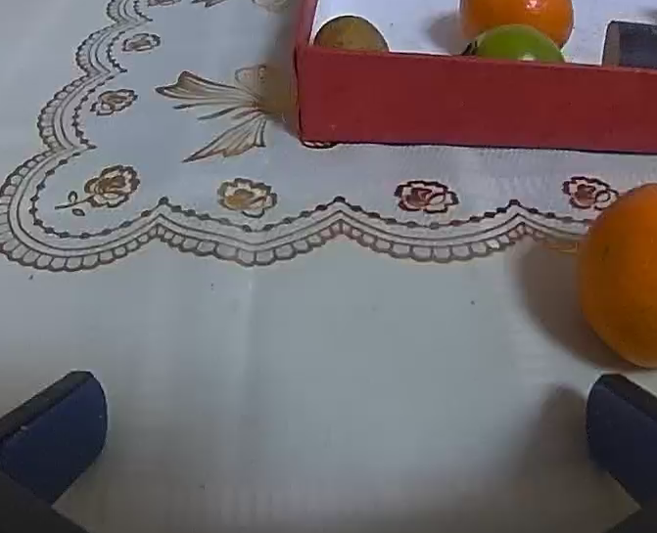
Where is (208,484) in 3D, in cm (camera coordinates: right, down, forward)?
(-2.4, 4.4, 14.1)

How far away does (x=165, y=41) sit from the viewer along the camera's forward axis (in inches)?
11.40

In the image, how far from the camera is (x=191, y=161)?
0.224m

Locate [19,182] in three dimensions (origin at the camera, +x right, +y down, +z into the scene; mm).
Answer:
(-100, -26, 219)

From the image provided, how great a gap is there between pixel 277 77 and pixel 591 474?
18.3 centimetres

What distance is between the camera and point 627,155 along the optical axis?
8.74 inches

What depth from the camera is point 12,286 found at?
183 mm

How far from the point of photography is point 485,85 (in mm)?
209

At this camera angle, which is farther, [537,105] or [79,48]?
[79,48]

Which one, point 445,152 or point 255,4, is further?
point 255,4

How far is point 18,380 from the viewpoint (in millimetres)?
159

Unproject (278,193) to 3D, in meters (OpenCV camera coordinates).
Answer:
(-0.015, -0.021, 0.211)

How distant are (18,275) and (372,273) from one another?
96 mm

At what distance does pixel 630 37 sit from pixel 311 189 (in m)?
0.113

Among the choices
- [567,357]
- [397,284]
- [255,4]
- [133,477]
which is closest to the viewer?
[133,477]

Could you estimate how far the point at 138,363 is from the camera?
0.164 meters

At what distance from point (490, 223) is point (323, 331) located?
0.060 meters

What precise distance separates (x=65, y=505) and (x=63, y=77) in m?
0.189

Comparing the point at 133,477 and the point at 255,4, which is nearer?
the point at 133,477

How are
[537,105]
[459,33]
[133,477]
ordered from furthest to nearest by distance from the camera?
[459,33]
[537,105]
[133,477]

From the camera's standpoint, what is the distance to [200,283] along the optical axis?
0.603ft

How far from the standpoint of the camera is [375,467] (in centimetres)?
14.3

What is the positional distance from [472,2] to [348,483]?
0.185 metres
